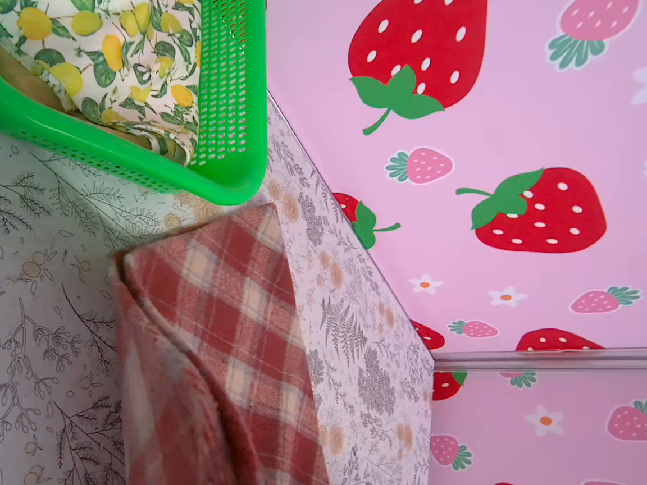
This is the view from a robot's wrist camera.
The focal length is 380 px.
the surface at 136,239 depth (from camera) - 32.6 cm
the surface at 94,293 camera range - 27.9 cm
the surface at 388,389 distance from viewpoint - 72.6 cm
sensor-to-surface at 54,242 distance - 26.0 cm
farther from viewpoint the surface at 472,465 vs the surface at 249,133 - The surface at 472,465
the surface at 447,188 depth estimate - 68.3 cm
